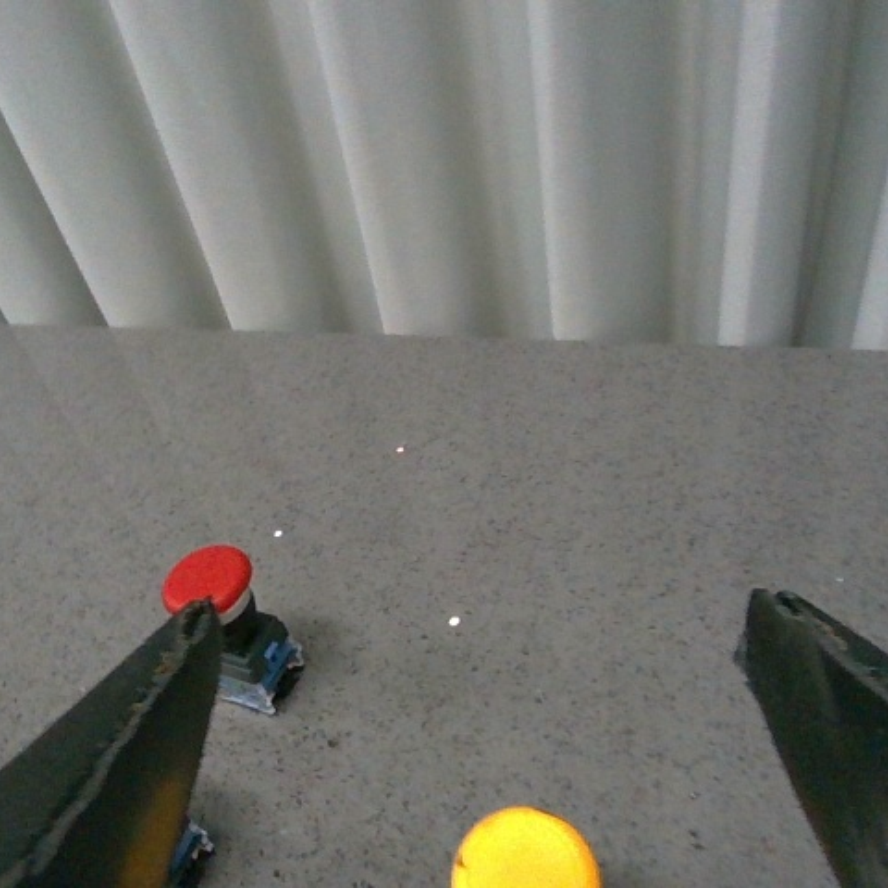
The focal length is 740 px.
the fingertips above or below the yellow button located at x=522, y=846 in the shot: above
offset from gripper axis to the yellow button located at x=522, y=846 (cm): right 2.6 and down 12.2
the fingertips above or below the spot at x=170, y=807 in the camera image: above
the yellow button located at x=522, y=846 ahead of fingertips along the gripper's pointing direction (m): 0.043
